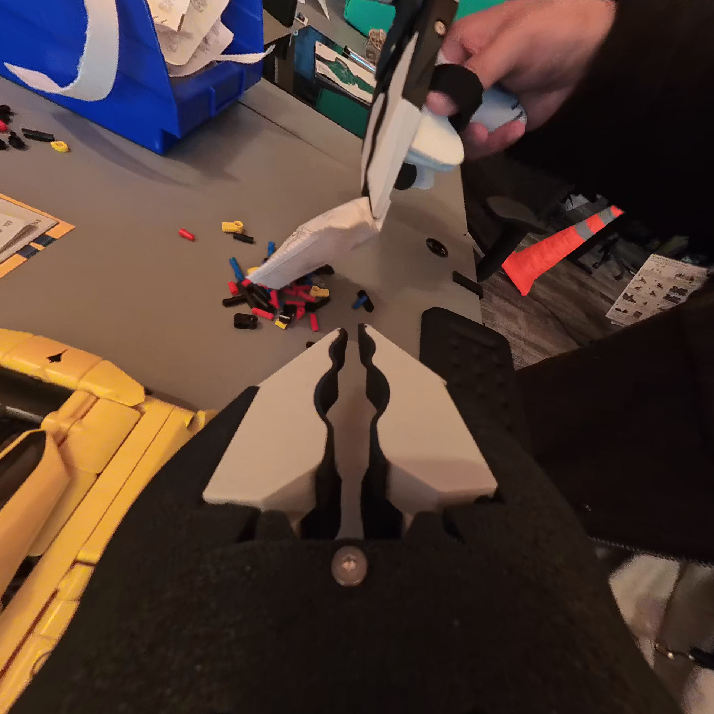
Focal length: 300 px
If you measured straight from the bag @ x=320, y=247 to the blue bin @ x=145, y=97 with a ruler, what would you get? Around 19.8cm.
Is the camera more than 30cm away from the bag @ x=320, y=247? No
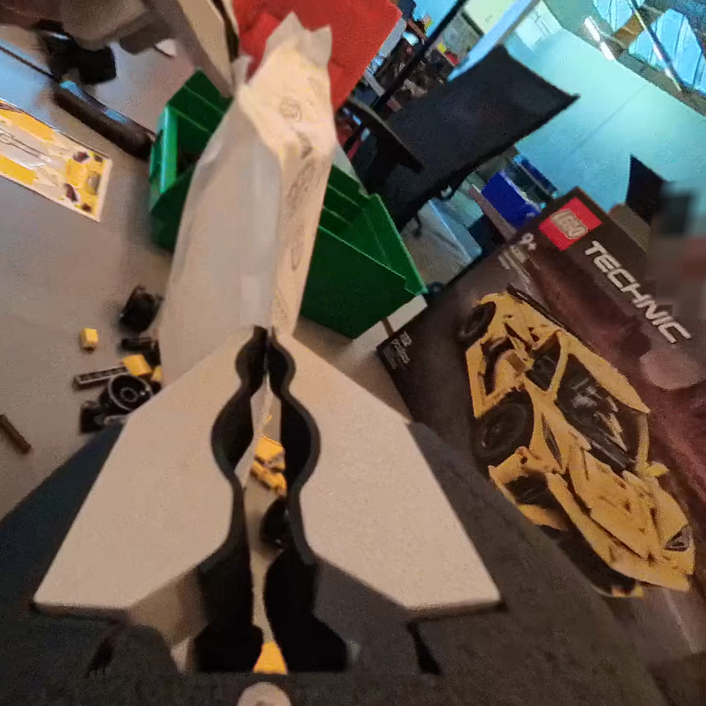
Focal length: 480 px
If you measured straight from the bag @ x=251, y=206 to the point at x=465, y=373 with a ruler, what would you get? Around 44.6cm.
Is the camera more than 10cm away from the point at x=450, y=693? No
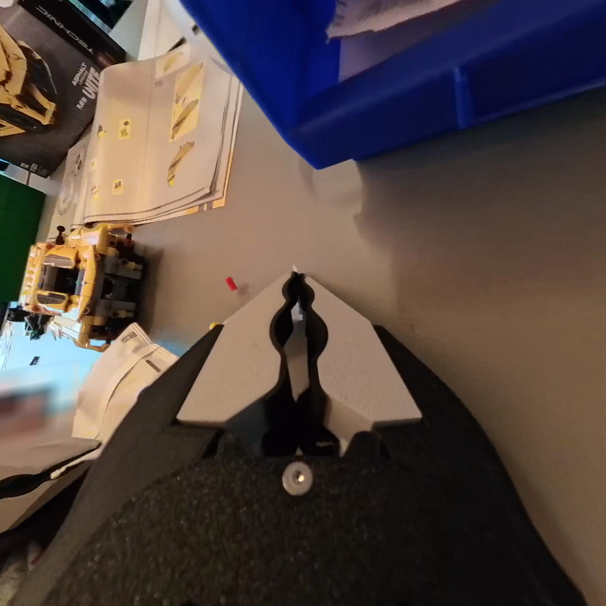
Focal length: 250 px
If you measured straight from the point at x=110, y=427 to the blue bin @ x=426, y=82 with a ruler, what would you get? Around 24.2cm.
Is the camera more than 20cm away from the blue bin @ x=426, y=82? No
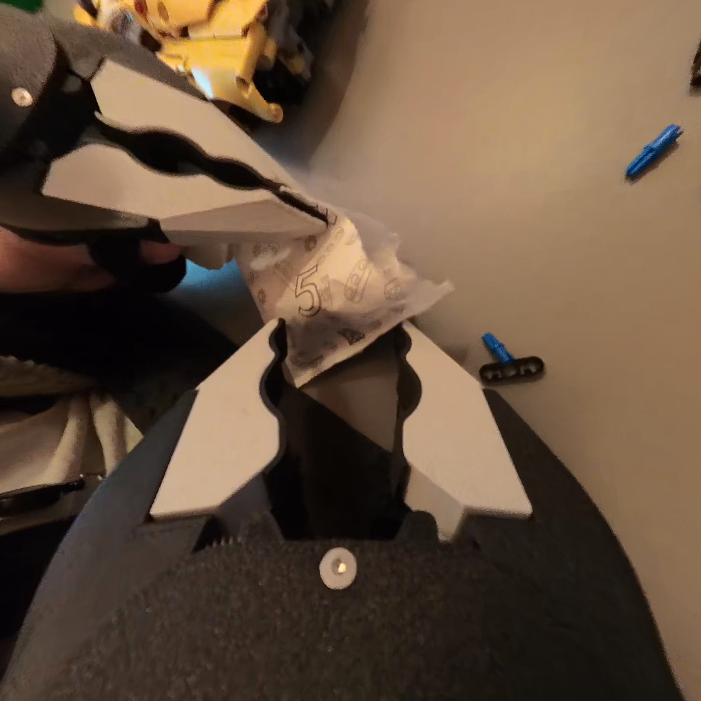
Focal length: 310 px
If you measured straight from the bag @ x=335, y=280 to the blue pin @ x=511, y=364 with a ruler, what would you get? Around 7.9cm.
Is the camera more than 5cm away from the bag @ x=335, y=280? Yes
